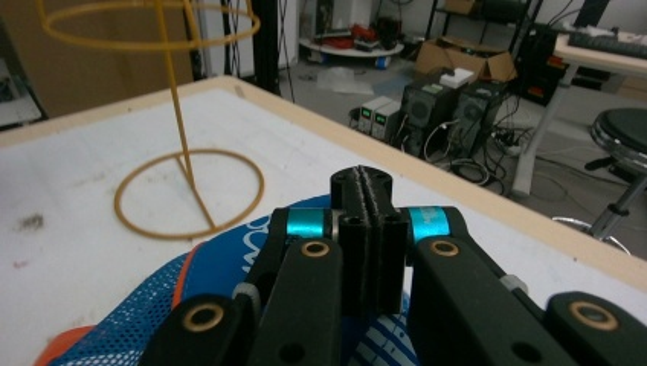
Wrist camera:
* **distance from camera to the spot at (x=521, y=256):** 332 millimeters
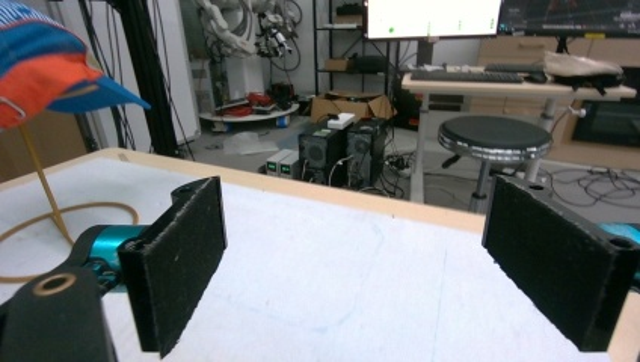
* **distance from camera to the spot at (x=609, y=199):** 1756 millimeters
